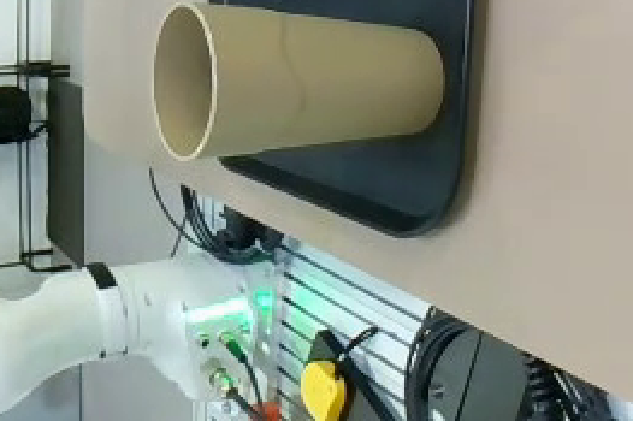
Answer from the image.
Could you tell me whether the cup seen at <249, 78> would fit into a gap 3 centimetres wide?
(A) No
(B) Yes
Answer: A
